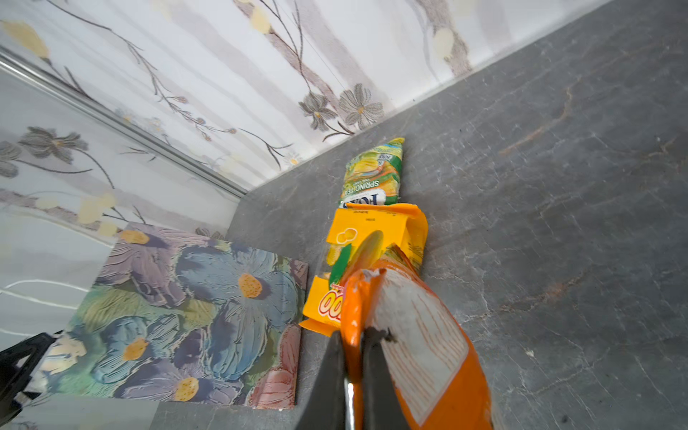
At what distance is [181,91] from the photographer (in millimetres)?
601

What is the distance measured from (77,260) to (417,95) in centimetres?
88.8

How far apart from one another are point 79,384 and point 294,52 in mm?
529

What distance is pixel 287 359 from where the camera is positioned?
1.165ft

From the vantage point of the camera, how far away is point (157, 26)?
48.2 cm

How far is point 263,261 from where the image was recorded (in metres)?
0.401

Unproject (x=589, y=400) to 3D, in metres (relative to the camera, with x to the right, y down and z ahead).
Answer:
(0.181, 0.139, 0.186)

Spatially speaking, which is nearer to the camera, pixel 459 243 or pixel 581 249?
pixel 581 249

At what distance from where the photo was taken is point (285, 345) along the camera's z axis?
358mm

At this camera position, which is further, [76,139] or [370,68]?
[76,139]

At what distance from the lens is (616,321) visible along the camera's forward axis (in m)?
0.194

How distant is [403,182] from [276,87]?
0.371 metres

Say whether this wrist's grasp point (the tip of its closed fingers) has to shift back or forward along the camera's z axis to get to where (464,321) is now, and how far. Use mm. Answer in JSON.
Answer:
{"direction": "forward", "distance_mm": 168}

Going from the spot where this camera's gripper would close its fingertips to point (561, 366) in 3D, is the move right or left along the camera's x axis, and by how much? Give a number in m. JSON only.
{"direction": "right", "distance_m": 0.175}

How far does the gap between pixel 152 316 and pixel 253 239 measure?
0.433 metres

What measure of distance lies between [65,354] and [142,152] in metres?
0.711

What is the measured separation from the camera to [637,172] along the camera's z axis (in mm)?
225

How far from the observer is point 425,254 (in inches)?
12.80

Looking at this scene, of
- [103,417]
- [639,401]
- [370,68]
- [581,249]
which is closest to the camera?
[639,401]

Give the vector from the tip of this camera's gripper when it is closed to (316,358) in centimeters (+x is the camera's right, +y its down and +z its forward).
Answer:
(-5.5, 16.4, 27.2)

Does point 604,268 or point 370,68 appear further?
point 370,68

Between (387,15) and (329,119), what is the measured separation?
24.4cm

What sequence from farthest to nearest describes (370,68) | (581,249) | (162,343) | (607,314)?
(370,68) > (162,343) > (581,249) > (607,314)

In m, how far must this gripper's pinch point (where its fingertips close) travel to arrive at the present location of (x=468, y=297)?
0.222

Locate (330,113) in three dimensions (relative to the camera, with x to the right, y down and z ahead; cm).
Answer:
(-5.4, -21.1, 58.9)

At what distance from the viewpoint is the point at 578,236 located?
0.762ft

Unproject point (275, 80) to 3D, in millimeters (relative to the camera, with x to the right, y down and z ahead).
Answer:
(-174, -265, 543)
